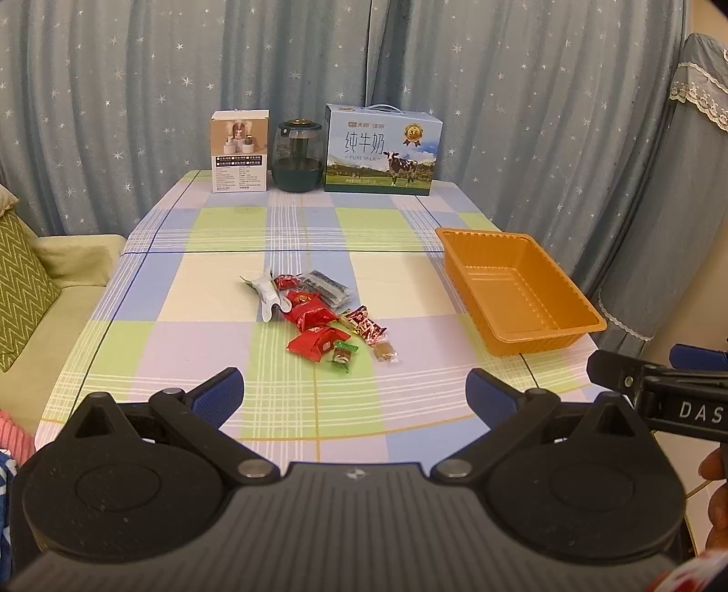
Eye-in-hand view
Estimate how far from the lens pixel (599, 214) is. 111.8 cm
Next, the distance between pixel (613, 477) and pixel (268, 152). 83.6 cm
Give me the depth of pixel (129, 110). 75.4 cm
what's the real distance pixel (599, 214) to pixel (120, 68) 179.1 cm
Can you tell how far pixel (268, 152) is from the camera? 75.3 cm
